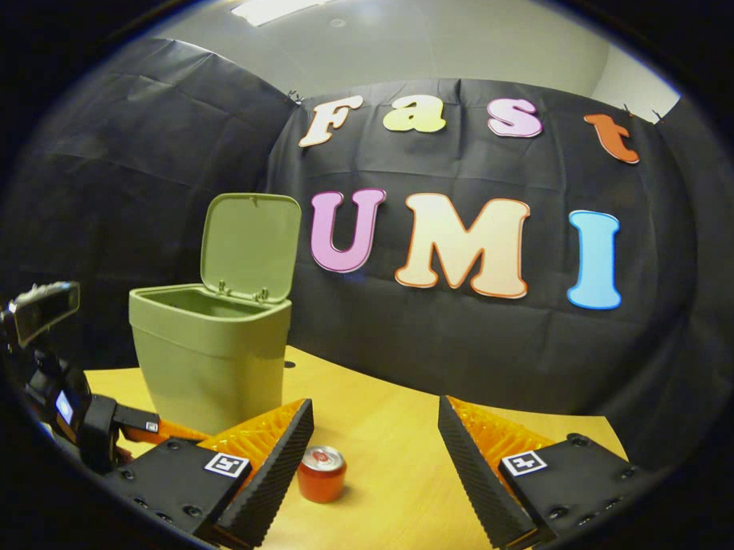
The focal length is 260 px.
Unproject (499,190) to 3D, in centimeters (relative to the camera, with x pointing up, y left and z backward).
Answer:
(27.1, -36.0, -59.7)

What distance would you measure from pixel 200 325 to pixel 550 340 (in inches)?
26.99

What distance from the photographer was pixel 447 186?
675 mm

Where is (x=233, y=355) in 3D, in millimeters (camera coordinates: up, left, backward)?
(-93, 141, -225)

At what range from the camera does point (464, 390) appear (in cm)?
57.8

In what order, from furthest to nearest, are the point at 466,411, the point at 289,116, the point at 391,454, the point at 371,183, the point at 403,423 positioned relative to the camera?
the point at 289,116
the point at 371,183
the point at 403,423
the point at 391,454
the point at 466,411

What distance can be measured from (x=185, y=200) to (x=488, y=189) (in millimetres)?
1017

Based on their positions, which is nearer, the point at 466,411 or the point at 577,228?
the point at 466,411

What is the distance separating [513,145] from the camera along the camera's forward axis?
0.58m

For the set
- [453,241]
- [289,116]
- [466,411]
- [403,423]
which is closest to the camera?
[466,411]

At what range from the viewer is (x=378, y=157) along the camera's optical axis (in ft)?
2.65

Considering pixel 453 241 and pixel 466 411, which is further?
pixel 453 241

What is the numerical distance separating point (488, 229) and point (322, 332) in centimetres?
63.1

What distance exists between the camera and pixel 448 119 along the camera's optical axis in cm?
70.0

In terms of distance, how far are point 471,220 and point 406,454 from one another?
2.107 ft

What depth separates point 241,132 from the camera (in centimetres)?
86.1

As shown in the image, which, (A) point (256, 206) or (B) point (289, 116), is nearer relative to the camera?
(A) point (256, 206)

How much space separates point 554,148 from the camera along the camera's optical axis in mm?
515

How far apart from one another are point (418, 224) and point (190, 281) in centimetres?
81.9

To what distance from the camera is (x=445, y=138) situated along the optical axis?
69.8 centimetres

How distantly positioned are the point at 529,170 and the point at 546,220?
0.18 metres

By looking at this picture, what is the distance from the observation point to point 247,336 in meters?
0.24

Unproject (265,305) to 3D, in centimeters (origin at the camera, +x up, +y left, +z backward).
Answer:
(-5.6, 17.2, -40.6)
